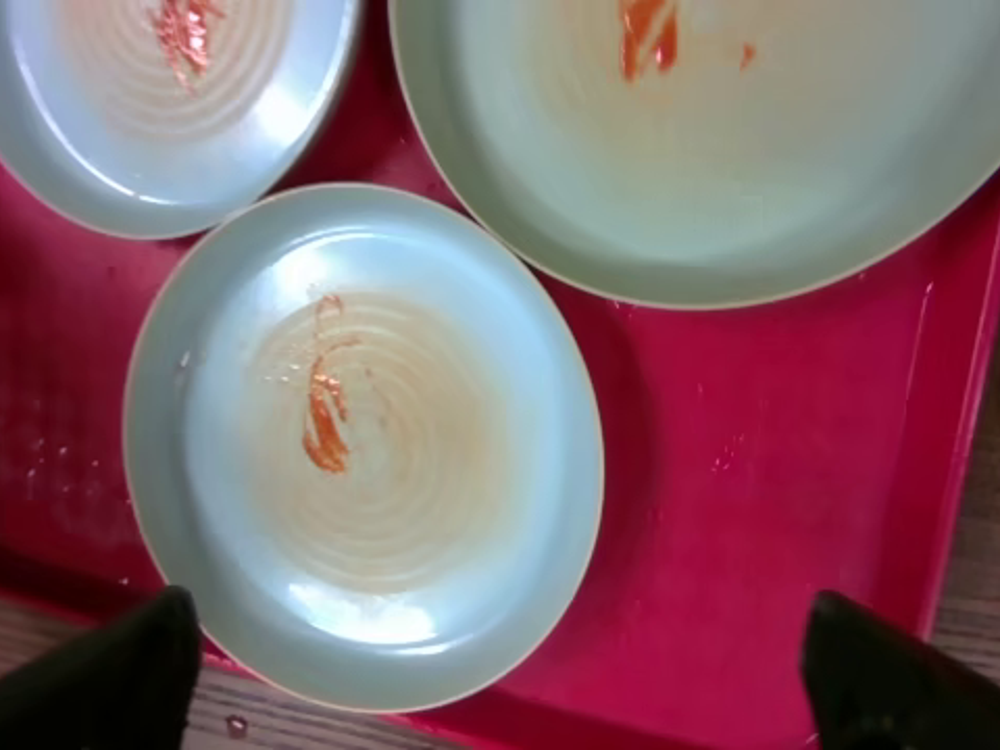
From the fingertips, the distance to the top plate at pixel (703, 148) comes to 16 cm.
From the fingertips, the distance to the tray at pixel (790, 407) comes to 15 cm.
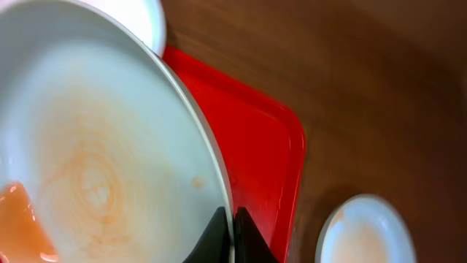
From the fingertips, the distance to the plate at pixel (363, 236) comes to 34 cm.
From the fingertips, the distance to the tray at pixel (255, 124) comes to 22 cm.
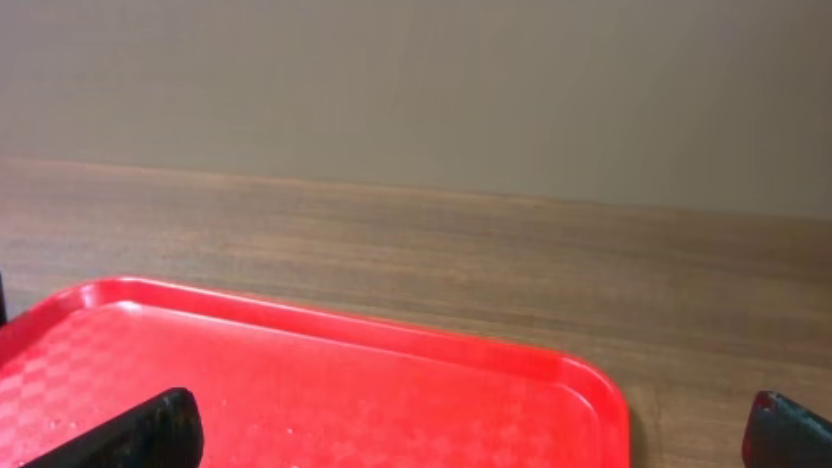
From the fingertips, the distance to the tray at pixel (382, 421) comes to 26 cm.
